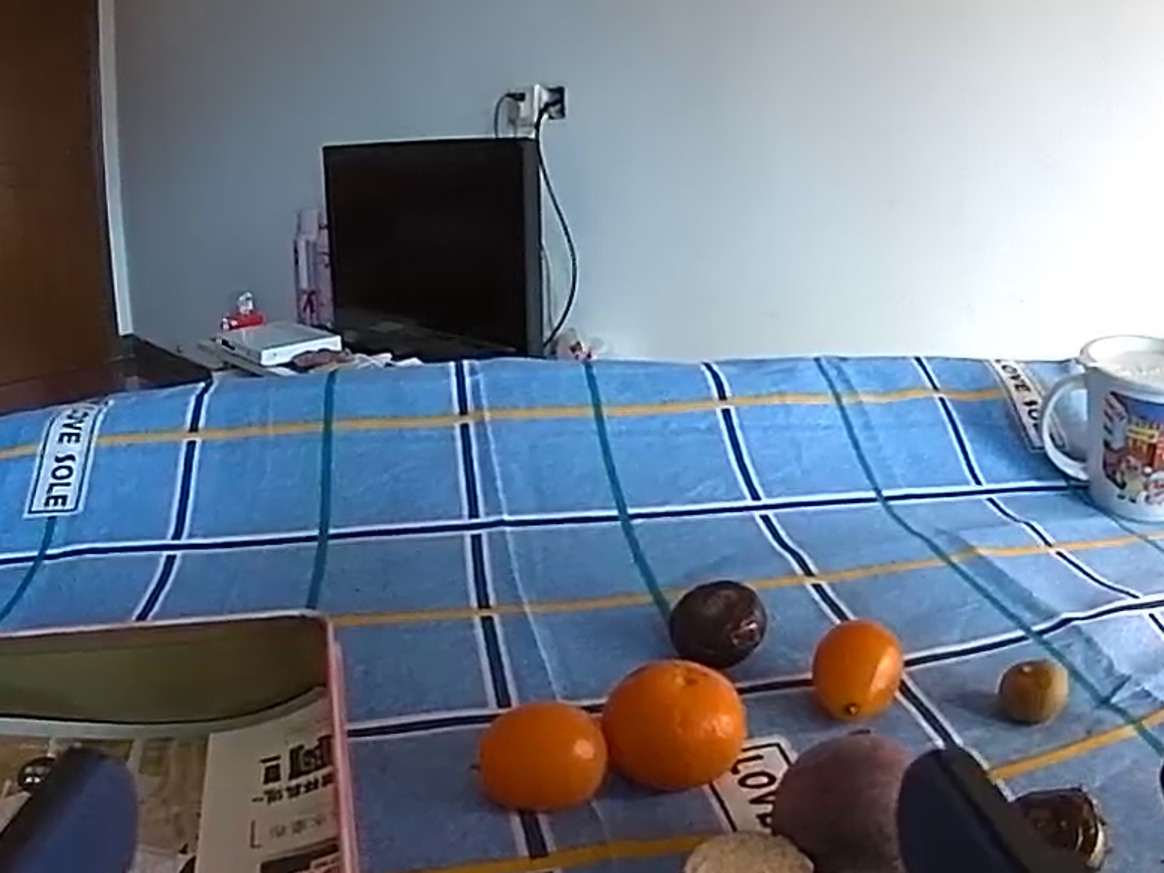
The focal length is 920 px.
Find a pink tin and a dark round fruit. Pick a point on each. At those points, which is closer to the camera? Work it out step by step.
Pink tin: pixel (180, 670), depth ≈ 30.4 cm
Dark round fruit: pixel (715, 625), depth ≈ 35.0 cm
Depths: 30.4 < 35.0
Closer to the camera: pink tin
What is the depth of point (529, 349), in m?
1.779
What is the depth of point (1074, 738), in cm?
28.6
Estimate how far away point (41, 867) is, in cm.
8.0
